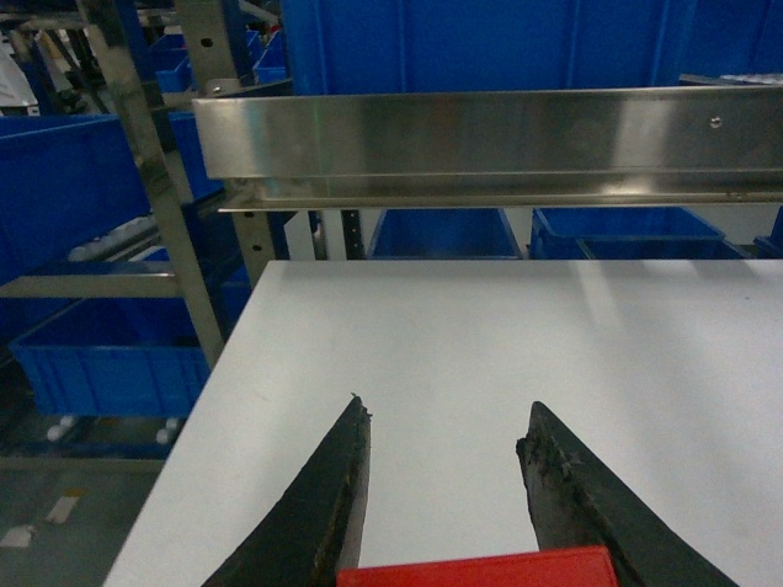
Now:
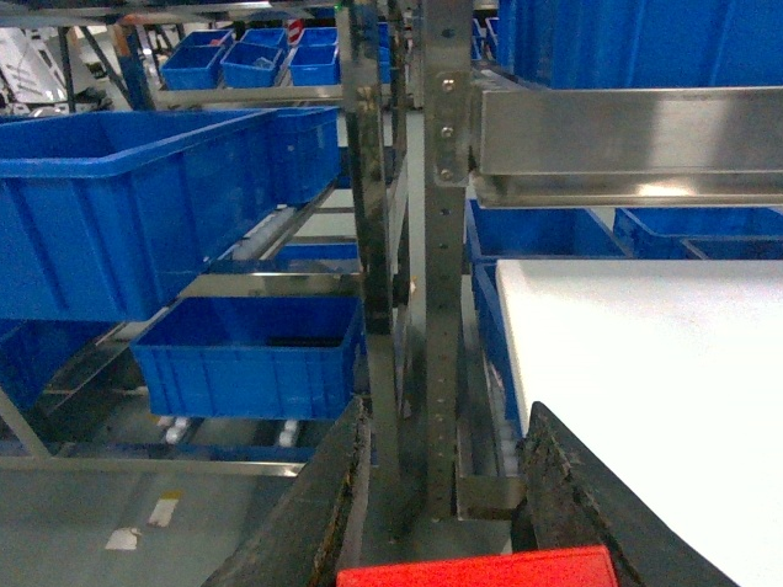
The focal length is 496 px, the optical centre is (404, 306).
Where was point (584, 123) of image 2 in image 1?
[286, 128]
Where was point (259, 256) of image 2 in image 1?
[106, 258]
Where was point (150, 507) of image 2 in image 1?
[50, 505]
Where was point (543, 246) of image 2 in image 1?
[465, 247]
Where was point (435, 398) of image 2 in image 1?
hidden
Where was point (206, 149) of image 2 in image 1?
[20, 154]
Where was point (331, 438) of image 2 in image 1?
on the gripper
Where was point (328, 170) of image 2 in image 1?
hidden
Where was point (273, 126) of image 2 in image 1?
hidden
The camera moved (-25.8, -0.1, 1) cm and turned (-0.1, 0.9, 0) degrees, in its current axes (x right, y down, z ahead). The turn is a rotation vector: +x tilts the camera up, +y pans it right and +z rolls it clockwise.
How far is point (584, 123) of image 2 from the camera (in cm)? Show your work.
Match in image 1: (286, 128)
Lens distortion: small
With the camera's turn undone = (286, 128) rotated by (0.1, -0.9, 0) degrees = (278, 126)
Parallax in x = 278 - 584 = -306 px
Pixels from centre = 278 - 404 = -126 px
Depth = (focal length · move right - pixels from centre · move ahead) / parallax = (496 · (-25.8) - (-126) · 1) / (-306) = (-12796.8 - (-126)) / (-306) = -12670.8 / (-306) = 41.4 cm
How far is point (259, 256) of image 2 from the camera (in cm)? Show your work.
Match in image 1: (106, 258)
Lens distortion: small
With the camera's turn undone = (106, 258) rotated by (0.1, -0.9, 0) degrees = (95, 257)
Parallax in x = 95 - 259 = -164 px
Pixels from centre = 95 - 404 = -309 px
Depth = (focal length · move right - pixels from centre · move ahead) / parallax = (496 · (-25.8) - (-309) · 1) / (-164) = (-12796.8 - (-309)) / (-164) = -12487.8 / (-164) = 76.1 cm
